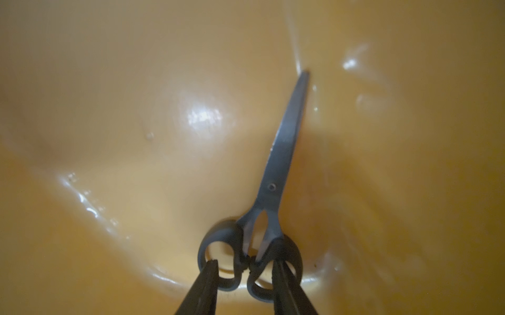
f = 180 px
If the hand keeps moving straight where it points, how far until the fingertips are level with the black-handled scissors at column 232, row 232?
0.4 inches
